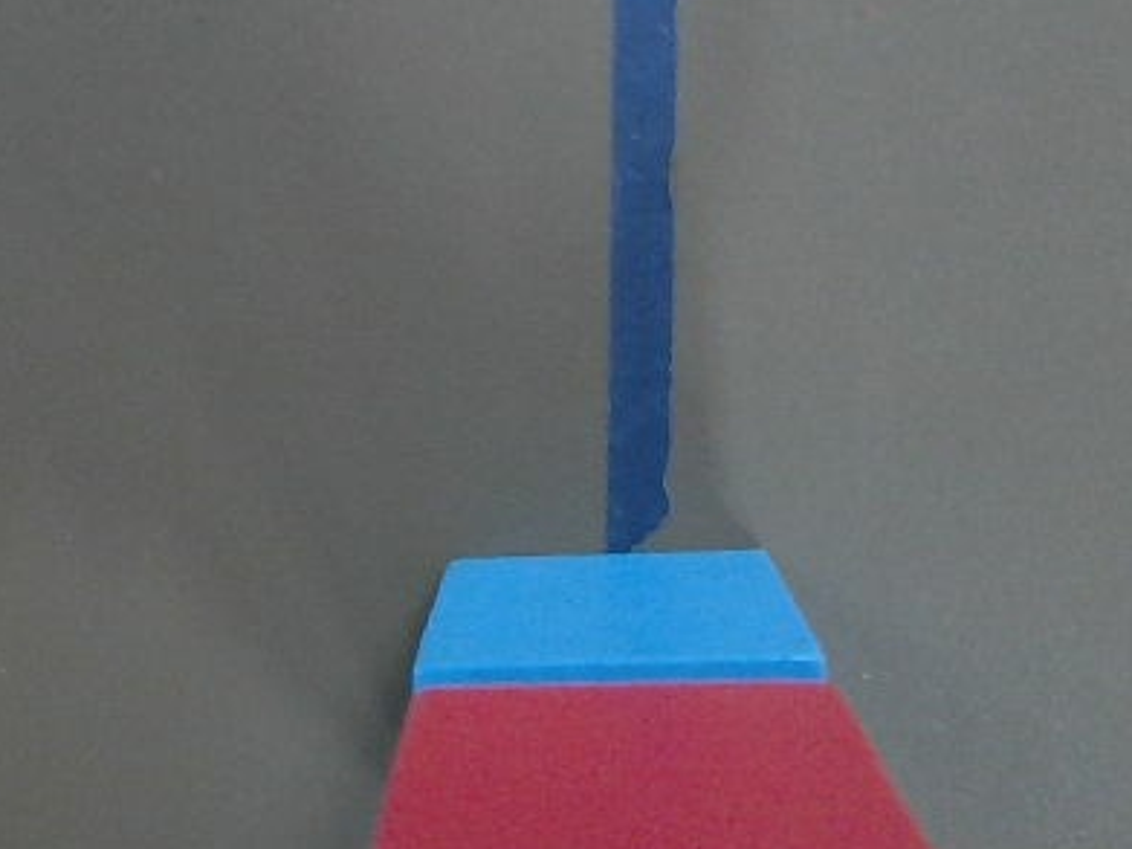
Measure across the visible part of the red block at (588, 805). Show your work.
Real span ≈ 5.1 cm
Endpoints: (386, 805), (904, 805)
Span in the image = 904 − 386 = 518 px
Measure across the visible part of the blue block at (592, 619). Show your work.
Real span ≈ 5.0 cm
Endpoints: (428, 623), (801, 614)
Span in the image = √((801 − 428)² + (623 − 614)²) = 373 px
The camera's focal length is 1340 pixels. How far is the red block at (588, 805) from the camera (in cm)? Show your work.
Distance from the camera = focal length × real span / span in the image = 1340 × 5.1 / 518 = 13.2 cm
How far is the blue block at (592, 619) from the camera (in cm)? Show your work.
Distance from the camera = focal length × real span / span in the image = 1340 × 5.0 / 373 = 18.0 cm
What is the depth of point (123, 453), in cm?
21.2
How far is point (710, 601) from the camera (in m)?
0.186
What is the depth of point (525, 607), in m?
0.187
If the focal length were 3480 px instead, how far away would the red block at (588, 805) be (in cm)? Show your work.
Distance from the camera = focal length × real span / span in the image = 3480 × 5.1 / 518 = 34.3 cm
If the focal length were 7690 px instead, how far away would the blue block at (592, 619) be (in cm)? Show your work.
Distance from the camera = focal length × real span / span in the image = 7690 × 5.0 / 373 = 103.1 cm
